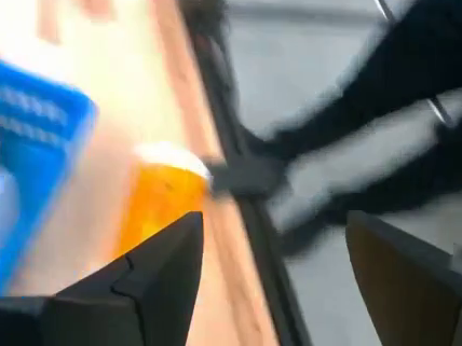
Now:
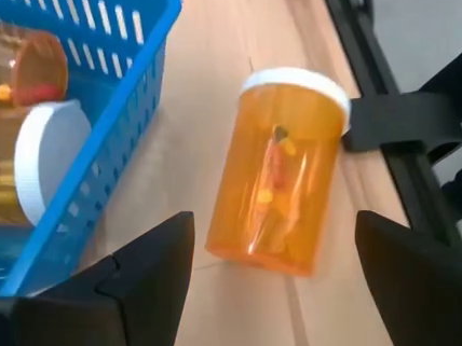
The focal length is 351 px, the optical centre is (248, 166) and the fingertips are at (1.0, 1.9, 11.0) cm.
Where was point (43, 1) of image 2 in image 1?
out of view
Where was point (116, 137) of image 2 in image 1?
[45, 199]
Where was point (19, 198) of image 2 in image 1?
out of view
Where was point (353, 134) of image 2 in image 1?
[216, 186]
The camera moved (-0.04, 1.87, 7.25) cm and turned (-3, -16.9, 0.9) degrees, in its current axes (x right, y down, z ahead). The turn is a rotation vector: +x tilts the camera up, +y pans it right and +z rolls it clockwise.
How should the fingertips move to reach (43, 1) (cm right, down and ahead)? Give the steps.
Same point in image 1: out of view, so can't triangulate
Depth by eye ≈ 14.4 cm
Right of the camera ≈ -8.5 cm
Down from the camera ≈ -6.9 cm
From the fingertips = (right, down, depth) - fingertips = (-8.5, -6.9, 14.4) - (1.0, 1.9, 11.0) = (-9.5, -8.8, 3.4) cm
Between the fingers? no
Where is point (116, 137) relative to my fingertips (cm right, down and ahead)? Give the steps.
Same point in image 1: (45, 199)
Lens distortion: small
Without the rotation = (45, 199) rotated by (3, 16.9, -0.9) degrees = (167, 180)
Disparity in x = 167 - 116 = 51 px
Pixels from centre = 167 - 248 = -81 px
Depth = (focal length · move right - pixels from centre · move ahead) / disparity = (351 · (-0.04) - (-81) · 7.25) / 51 = (-14.04 - (-587.25)) / 51 = 573.21 / 51 = 11.2 cm
Right of the camera = (x - centre x) · depth / focal length = (116 - 248) · 11.2 / 351 = -4.2 cm
Down from the camera = (y - centre y) · depth / focal length = (137 - 166) · 11.2 / 351 = -0.9 cm
From the fingertips = (right, down, depth) - fingertips = (-4.2, -0.9, 11.2) - (1.0, 1.9, 11.0) = (-5.2, -2.8, 0.2) cm
Between the fingers? no
